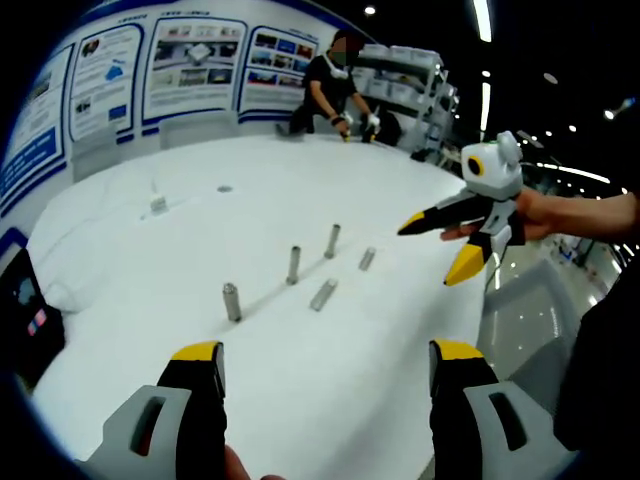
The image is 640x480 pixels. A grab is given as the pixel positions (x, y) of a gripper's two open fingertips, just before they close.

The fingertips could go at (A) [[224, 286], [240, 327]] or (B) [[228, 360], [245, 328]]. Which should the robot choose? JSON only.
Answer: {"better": "A", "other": "misses"}

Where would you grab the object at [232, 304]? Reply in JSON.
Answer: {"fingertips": [[209, 302], [257, 306]]}

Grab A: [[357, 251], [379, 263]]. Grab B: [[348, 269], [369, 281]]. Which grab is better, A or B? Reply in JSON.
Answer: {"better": "A", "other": "misses"}

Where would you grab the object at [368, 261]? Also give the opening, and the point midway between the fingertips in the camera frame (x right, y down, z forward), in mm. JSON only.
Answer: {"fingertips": [[357, 255], [376, 264]], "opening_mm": 36, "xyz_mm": [73, 25, 349]}

